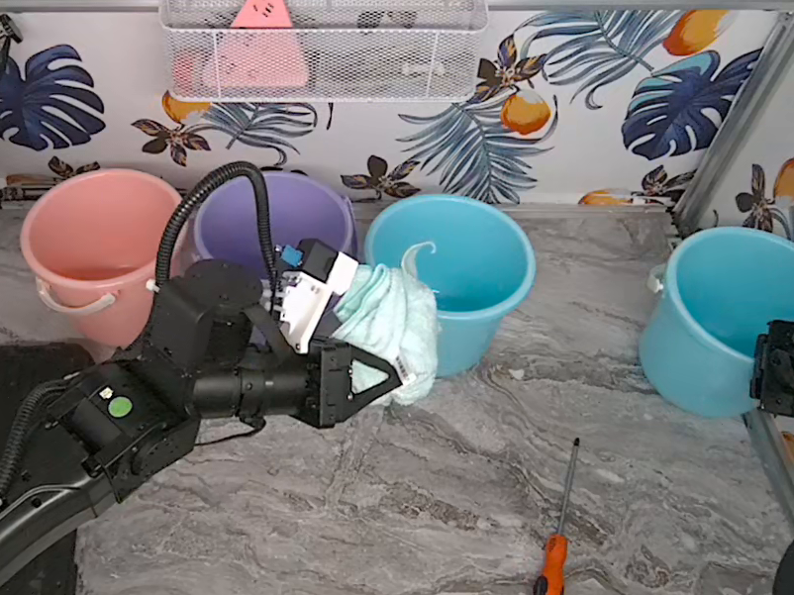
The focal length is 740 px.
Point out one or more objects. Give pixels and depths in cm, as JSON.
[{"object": "pink triangular sponge", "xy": [259, 49], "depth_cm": 92.4}]
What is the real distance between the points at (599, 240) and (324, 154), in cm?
47.0
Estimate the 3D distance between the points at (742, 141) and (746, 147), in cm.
2.1
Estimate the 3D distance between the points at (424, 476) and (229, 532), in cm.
25.6
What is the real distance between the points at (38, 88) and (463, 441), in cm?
79.0
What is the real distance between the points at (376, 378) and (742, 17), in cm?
79.0
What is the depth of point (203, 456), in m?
0.962
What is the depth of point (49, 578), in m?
0.796
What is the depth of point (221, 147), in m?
1.191
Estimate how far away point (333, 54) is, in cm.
97.1
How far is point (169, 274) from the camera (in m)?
0.507
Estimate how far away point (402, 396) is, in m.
0.645
